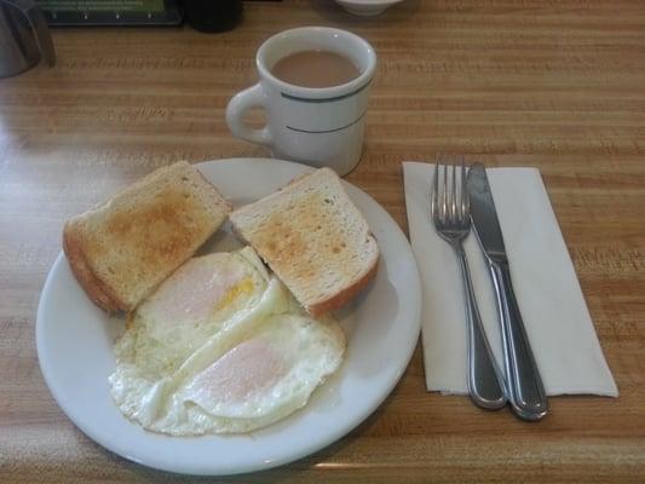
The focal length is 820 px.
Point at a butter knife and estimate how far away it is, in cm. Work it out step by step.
Position in the image: (507, 304)
Edge pixels: (473, 166), (534, 418)
Span in pixels = √((534 - 473)² + (418 - 166)²) = 259 px
Actual span ≈ 17.3 cm
Depth = focal length · actual span / span in pixels = 820 · 17.3 / 259 = 54.8 cm
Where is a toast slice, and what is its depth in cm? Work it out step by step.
Position in the image: (142, 235)
Edge pixels: (79, 282), (211, 184)
Span in pixels = √((211 - 79)² + (282 - 184)²) = 164 px
Actual span ≈ 11.5 cm
Depth = focal length · actual span / span in pixels = 820 · 11.5 / 164 = 57.5 cm
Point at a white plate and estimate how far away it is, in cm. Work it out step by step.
Position in the image: (276, 442)
Edge pixels: (51, 387), (418, 311)
Span in pixels = √((418 - 51)² + (387 - 311)²) = 375 px
Actual span ≈ 23.4 cm
Depth = focal length · actual span / span in pixels = 820 · 23.4 / 375 = 51.2 cm
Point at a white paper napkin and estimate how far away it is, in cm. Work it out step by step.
Position in the image: (531, 288)
Edge pixels: (415, 162), (580, 392)
Span in pixels = √((580 - 415)² + (392 - 162)²) = 283 px
Actual span ≈ 19.8 cm
Depth = focal length · actual span / span in pixels = 820 · 19.8 / 283 = 57.4 cm
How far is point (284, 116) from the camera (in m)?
0.60
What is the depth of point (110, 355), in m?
0.52
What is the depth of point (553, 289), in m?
0.57
